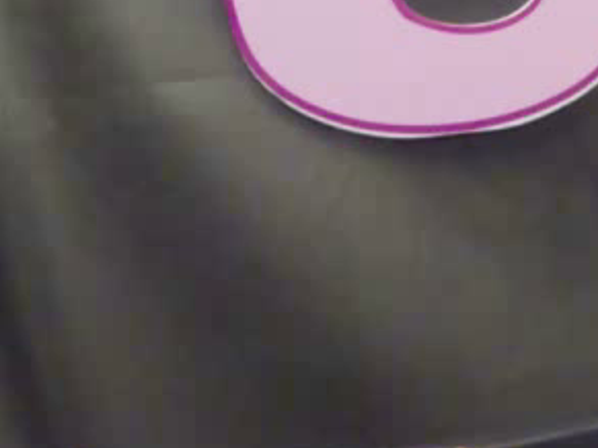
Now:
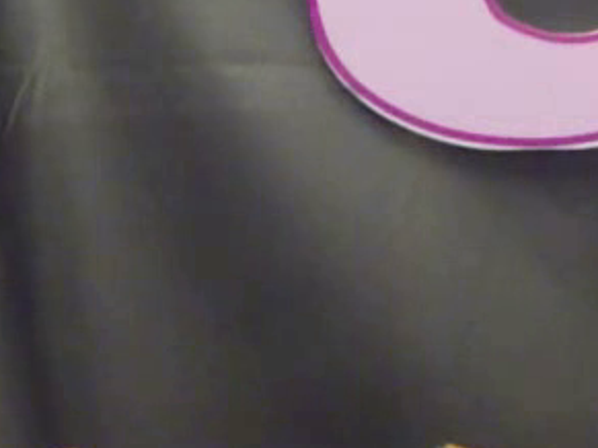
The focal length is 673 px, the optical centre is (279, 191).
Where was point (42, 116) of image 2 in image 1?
[13, 153]
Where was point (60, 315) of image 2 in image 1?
[50, 314]
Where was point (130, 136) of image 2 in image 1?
[87, 163]
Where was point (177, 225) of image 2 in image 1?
[134, 232]
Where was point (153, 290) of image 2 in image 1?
[122, 287]
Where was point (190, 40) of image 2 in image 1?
[125, 79]
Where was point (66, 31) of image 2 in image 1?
[24, 81]
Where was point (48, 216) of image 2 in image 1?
[30, 234]
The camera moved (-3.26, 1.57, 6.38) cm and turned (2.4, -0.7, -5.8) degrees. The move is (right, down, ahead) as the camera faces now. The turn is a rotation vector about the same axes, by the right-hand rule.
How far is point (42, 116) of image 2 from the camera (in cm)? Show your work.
Match in image 1: (13, 153)
Lens distortion: too large to triangulate
Depth by eye ≈ 29.8 cm
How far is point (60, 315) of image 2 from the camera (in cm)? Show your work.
Match in image 1: (50, 314)
Lens distortion: too large to triangulate
Depth by eye ≈ 30.5 cm
